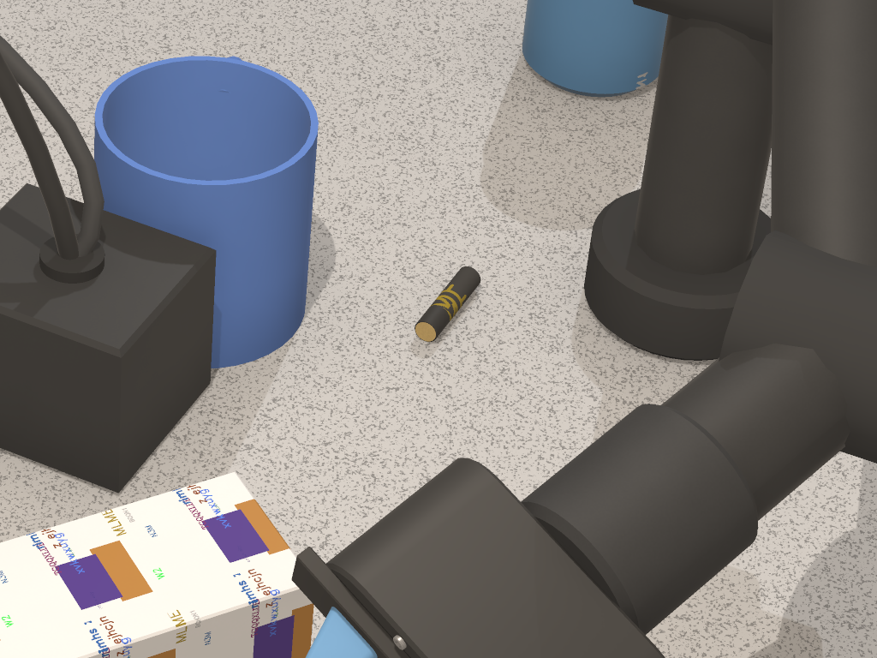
[request] Give me the range from the camera to the battery at (447, 304). Answer in a sentence.
[reply] The distance from the camera to the battery at (447, 304) comes out to 1.213 metres.
[request] Measure the mug at (227, 218) to the point at (87, 219), straight line. Answer in a sentence.
[reply] Between the mug at (227, 218) and the point at (87, 219), the distance is 0.059 metres.
[request] From the camera, how far is the point at (270, 463)? Answer in a sentence.
[reply] The scene depth at the point at (270, 463) is 1.142 metres.
[request] I'm wondering how far the battery at (447, 304) is from the point at (494, 640). Answer in a sentence.
[reply] Taking depth into account, the point at (494, 640) and the battery at (447, 304) are 0.322 metres apart.
[request] From this vantage point, how far off is the mug at (227, 218)? Answer in a sentence.
[reply] Looking through the camera, the mug at (227, 218) is about 1.136 metres away.
[request] Find the distance between the point at (163, 35) and the point at (270, 463). Answer in a sentence.
[reply] Measured point to point, the point at (163, 35) and the point at (270, 463) are 0.304 metres apart.
[request] Are the camera and the point at (163, 35) less than 1.1 metres apart? Write 1 for yes and 0 for no.
[reply] 0
